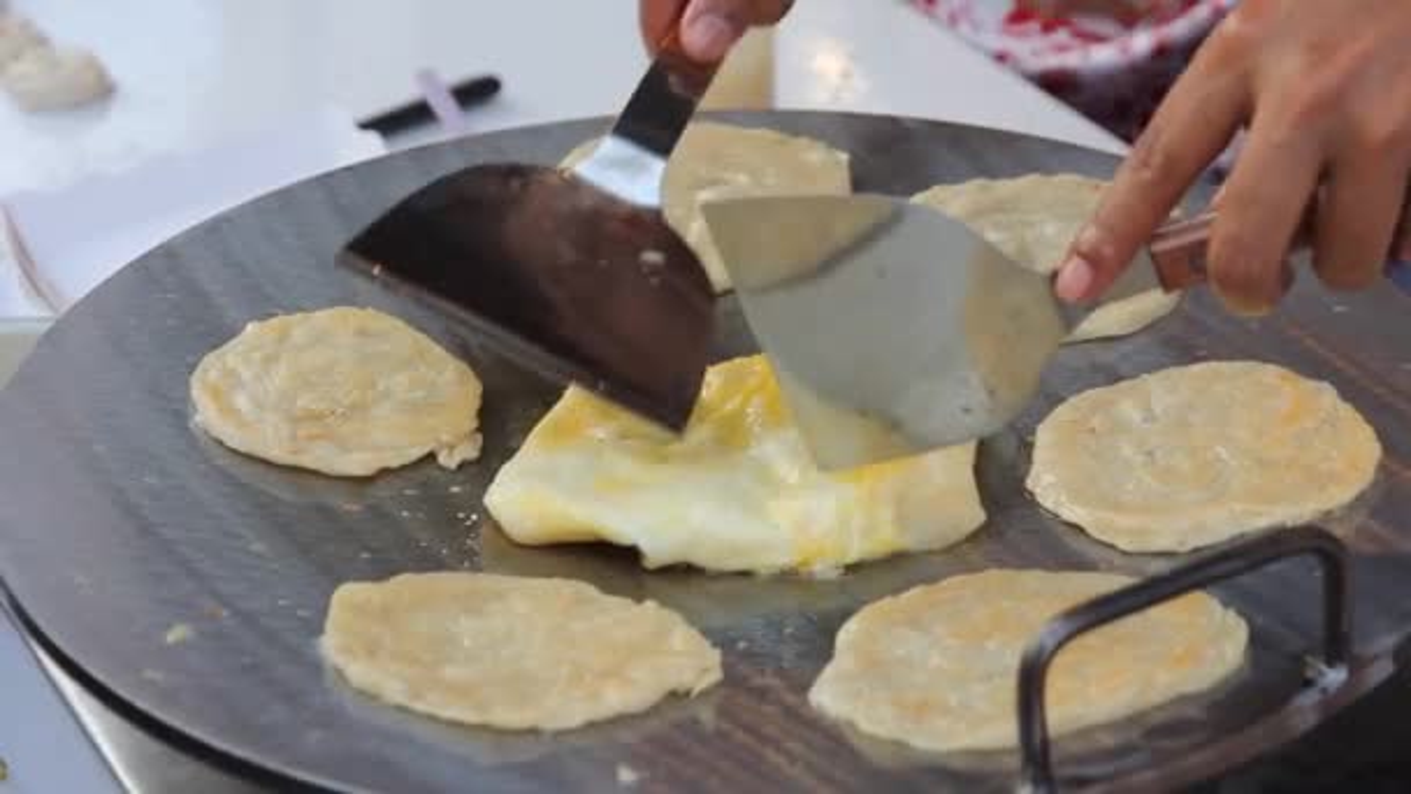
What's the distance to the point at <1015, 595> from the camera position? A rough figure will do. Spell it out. One hundred nine centimetres.
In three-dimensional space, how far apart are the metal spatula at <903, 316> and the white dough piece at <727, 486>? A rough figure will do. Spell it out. Ten centimetres.
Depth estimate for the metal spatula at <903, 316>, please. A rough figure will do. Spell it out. One hundred twelve centimetres.
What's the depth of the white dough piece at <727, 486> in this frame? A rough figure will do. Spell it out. One hundred fifteen centimetres.
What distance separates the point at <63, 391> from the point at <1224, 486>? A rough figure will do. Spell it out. Forty-six centimetres.
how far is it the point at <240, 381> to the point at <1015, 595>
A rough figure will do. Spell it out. Thirty-four centimetres.
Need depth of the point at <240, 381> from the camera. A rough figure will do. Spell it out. One hundred twenty-two centimetres.
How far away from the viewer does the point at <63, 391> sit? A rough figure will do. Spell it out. One hundred twenty-two centimetres.
